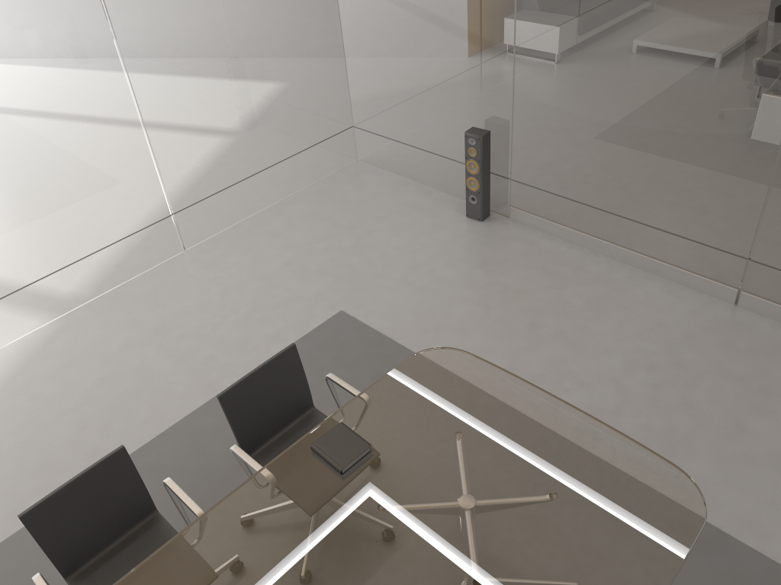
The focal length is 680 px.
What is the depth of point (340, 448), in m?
2.601
